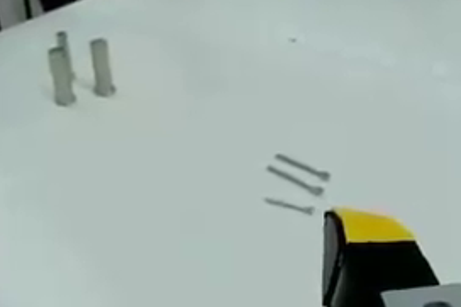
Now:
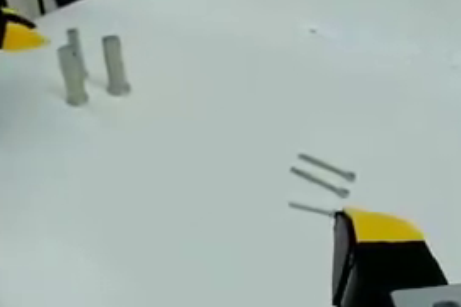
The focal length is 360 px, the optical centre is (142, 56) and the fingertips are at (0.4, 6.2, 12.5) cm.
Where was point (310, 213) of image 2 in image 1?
[284, 209]
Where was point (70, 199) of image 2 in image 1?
[58, 193]
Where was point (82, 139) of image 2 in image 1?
[69, 139]
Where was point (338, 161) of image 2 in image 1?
[313, 162]
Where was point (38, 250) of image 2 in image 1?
[28, 241]
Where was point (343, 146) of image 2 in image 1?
[318, 148]
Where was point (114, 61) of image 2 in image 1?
[101, 64]
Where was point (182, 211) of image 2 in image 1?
[164, 205]
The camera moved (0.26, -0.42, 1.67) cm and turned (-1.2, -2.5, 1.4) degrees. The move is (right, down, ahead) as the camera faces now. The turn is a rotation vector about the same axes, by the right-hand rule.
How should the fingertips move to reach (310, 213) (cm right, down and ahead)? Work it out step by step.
Same point in image 1: (284, 209)
Lens distortion: too large to triangulate
Depth by eye ≈ 21.8 cm
Right of the camera ≈ 11.9 cm
Down from the camera ≈ 11.2 cm
Offset = (right, down, depth) - fingertips = (11.9, 11.2, 21.8) - (0.4, 6.2, 12.5) = (11.5, 5.0, 9.3) cm
Between the fingers? no
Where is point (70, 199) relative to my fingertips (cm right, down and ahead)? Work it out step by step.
Same point in image 1: (58, 193)
Lens distortion: large, but it has little effect on this depth
Corrected for the turn = (58, 193) rotated by (1.2, 2.5, -1.4) degrees = (78, 185)
Parallax in y = 185 - 199 = -14 px
Pixels from centre = 185 - 56 = 129 px
Depth = (focal length × move down - pixels from centre × move ahead) / parallax = (360 × (-0.42) - 129 × 1.67) / (-14) = (-151.2 - 215.43) / (-14) = -366.63 / (-14) = 26.2 cm
Right of the camera ≈ -5.7 cm
Down from the camera ≈ 11.2 cm
Offset = (right, down, depth) - fingertips = (-5.7, 11.2, 26.2) - (0.4, 6.2, 12.5) = (-6.1, 5.0, 13.7) cm
Between the fingers? no
